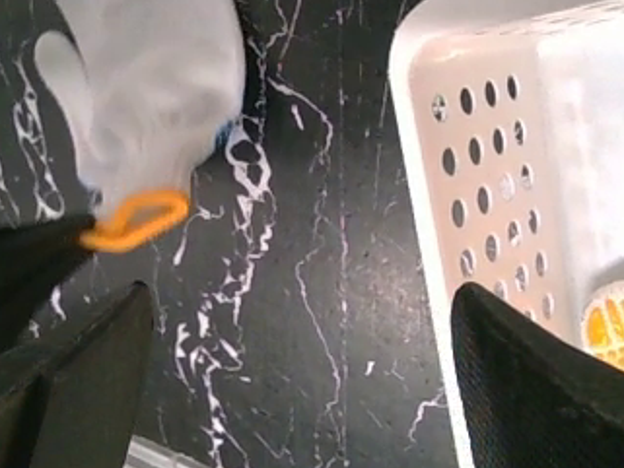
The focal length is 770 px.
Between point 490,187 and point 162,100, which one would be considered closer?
point 490,187

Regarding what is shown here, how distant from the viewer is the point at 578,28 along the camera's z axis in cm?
24.4

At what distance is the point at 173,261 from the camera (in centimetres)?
39.7

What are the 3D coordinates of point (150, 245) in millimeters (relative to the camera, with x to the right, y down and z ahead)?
(-85, 6, 405)

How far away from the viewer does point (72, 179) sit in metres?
0.429

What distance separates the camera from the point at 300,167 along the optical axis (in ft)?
1.091

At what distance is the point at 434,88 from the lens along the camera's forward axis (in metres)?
0.207

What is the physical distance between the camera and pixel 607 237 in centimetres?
25.7

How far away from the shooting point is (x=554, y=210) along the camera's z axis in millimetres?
262

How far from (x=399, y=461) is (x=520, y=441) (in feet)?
0.834

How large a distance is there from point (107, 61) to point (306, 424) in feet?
0.667

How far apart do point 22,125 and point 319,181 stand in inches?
8.35

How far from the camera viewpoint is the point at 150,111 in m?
0.359

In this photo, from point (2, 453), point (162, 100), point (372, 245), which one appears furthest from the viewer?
point (162, 100)

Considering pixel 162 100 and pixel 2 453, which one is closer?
pixel 2 453

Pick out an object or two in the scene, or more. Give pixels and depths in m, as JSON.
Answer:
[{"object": "basket", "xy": [498, 113], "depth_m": 0.235}, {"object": "held glove", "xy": [142, 14], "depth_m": 0.354}]

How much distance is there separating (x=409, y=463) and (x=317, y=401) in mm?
51

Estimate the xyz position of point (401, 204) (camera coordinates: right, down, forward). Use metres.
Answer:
(0.036, -0.012, 0.308)
